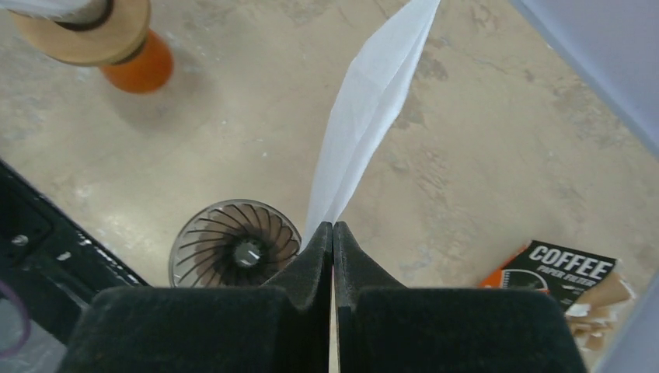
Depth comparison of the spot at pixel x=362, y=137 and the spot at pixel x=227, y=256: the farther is the spot at pixel x=227, y=256.
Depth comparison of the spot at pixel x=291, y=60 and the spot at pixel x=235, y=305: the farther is the spot at pixel x=291, y=60.
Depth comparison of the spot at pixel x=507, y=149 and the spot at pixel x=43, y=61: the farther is the spot at pixel x=507, y=149.
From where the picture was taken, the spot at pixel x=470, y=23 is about 55 cm away.
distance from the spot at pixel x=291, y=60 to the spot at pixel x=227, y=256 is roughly 30 cm
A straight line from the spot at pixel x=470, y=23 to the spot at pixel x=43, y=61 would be 62 cm long.
